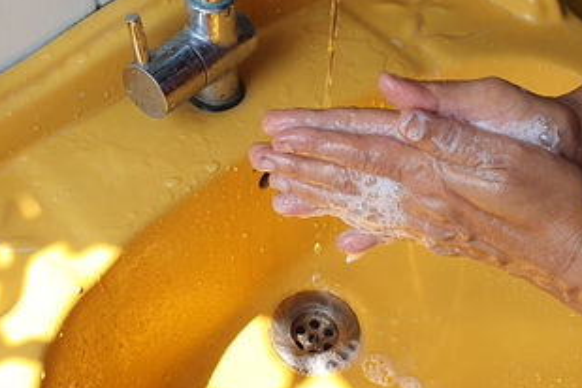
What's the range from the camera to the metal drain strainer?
~0.768 m

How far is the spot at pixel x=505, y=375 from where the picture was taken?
~0.730 m

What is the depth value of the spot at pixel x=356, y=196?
~0.628 m

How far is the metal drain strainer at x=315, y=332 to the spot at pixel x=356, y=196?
~0.167 m

